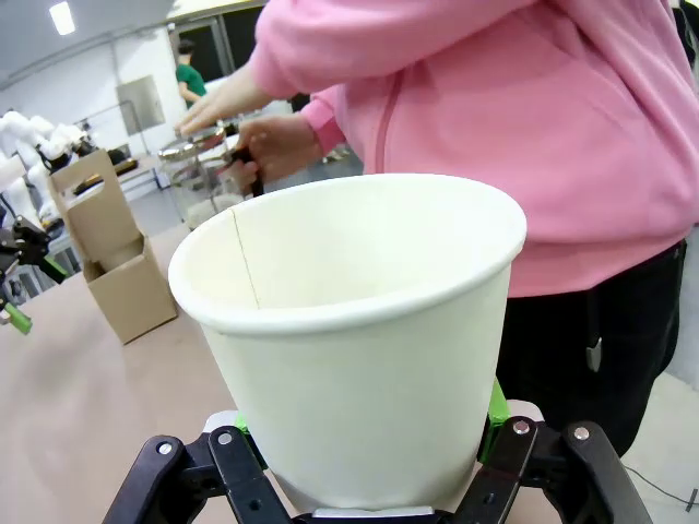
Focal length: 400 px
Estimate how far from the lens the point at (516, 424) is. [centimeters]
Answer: Approx. 9.5 centimeters
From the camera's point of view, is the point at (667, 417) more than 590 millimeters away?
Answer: Yes
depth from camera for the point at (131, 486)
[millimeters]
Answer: Approx. 76 millimeters
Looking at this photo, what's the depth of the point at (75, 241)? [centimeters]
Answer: Approx. 41.2 centimeters
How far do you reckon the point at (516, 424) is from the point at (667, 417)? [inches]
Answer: Approx. 55.2 inches
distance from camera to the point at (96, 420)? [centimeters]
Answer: Approx. 32.1 centimeters
